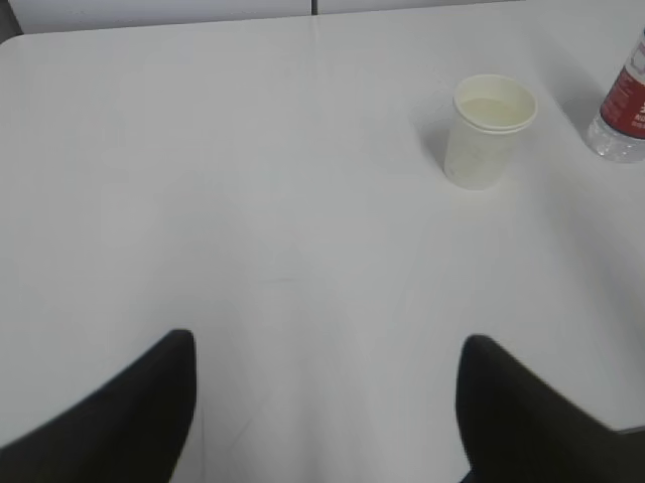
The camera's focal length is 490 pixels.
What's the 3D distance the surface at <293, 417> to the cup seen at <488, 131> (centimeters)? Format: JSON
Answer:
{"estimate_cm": 25.5}
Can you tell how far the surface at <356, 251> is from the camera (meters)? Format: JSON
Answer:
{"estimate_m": 0.411}
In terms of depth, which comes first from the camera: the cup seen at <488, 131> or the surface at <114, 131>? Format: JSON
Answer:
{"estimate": "cup seen at <488, 131>"}
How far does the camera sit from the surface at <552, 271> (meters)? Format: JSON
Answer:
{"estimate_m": 0.397}
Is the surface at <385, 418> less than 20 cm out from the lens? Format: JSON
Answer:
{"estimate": false}
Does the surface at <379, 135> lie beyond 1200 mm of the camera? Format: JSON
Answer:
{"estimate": false}
